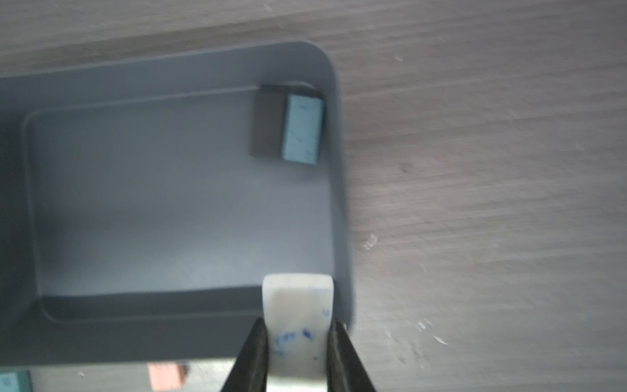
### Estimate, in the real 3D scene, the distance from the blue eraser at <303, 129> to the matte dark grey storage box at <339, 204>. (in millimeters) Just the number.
58

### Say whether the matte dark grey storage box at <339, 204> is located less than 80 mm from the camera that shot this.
No

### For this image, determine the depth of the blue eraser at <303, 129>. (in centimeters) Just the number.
17.7

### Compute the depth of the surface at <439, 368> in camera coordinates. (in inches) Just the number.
7.8

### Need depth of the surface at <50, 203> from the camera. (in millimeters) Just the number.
198

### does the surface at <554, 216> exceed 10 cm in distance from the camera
Yes

